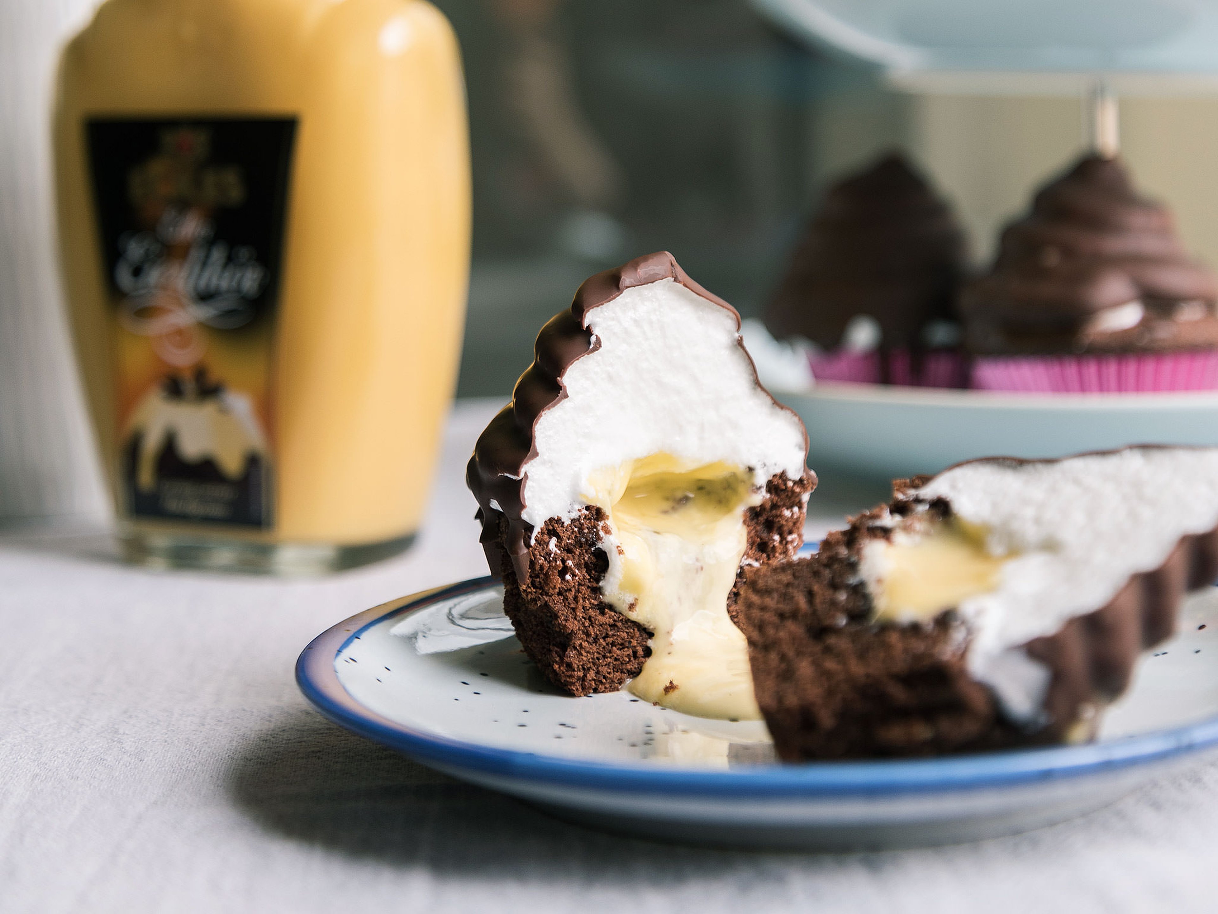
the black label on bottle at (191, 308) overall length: 83 millimeters
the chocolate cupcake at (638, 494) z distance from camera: 309 millimeters
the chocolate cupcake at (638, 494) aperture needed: 54 millimeters
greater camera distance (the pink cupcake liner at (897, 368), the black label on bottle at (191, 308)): The pink cupcake liner
